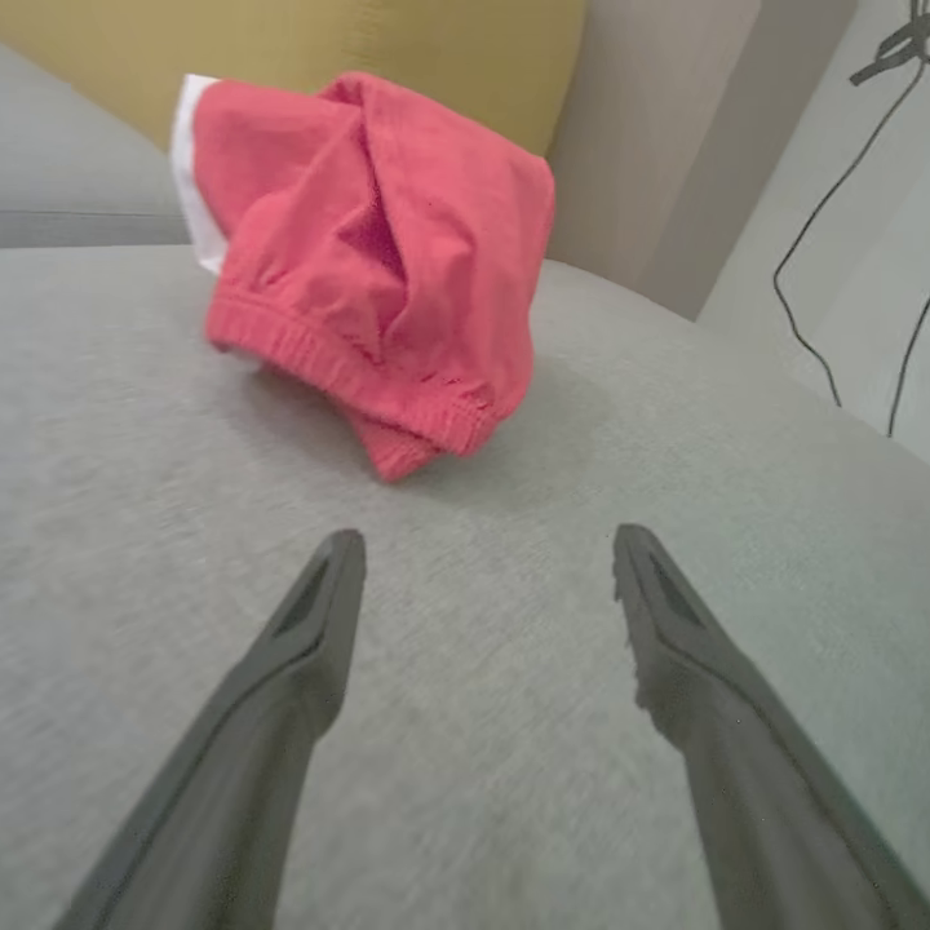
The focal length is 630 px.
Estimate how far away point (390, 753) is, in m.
0.15
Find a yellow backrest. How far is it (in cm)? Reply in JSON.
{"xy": [481, 53], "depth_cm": 56.8}
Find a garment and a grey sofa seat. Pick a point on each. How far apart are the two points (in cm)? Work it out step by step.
Garment: pixel (441, 204), depth ≈ 19.2 cm
Grey sofa seat: pixel (4, 499), depth ≈ 17.9 cm
Offset in the image plane ≈ 15.3 cm
Depth offset = 19.2 - 17.9 = 1.3 cm
Distance = √(offset in the image plane² + depth offset²) = √(15.3² + 1.3²) = 15.4 cm
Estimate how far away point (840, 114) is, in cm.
74.9
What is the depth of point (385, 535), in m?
0.21
